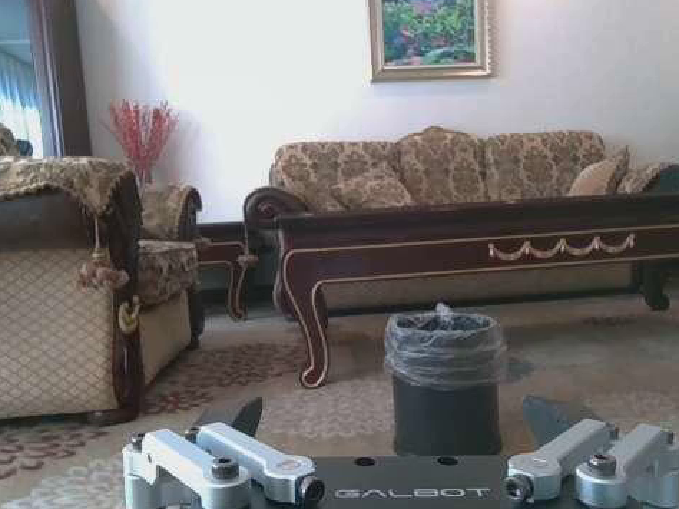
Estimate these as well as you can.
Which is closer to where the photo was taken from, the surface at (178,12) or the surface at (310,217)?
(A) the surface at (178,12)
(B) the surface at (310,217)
B
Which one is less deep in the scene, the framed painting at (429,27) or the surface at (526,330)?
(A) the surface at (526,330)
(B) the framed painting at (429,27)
A
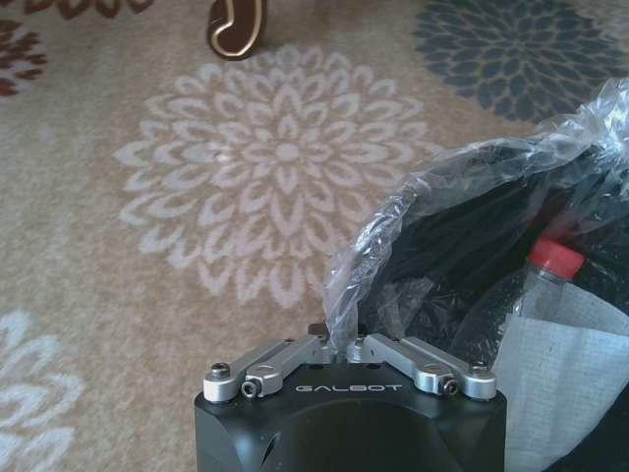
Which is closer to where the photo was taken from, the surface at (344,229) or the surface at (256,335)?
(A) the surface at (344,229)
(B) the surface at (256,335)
B
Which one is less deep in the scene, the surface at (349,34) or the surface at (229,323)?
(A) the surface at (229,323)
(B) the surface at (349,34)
A
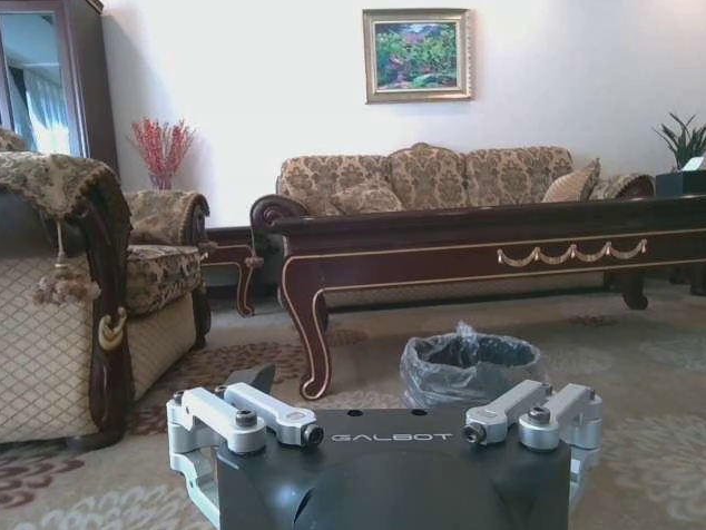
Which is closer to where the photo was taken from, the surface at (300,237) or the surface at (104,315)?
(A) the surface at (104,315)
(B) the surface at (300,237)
A
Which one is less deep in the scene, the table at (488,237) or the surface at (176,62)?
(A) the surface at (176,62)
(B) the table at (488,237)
B
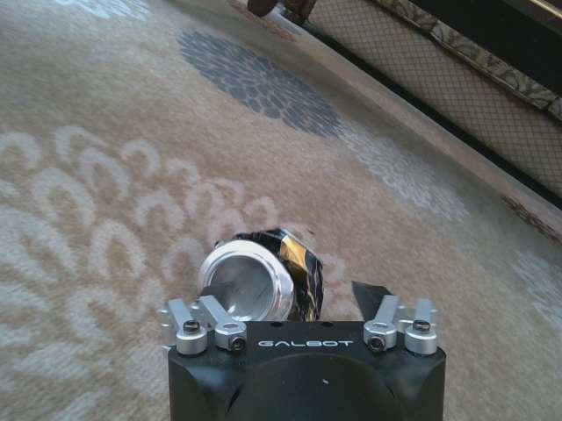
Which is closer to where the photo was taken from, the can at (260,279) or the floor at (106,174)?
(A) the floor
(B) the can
B
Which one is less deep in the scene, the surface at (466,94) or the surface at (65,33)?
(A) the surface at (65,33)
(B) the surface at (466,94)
A
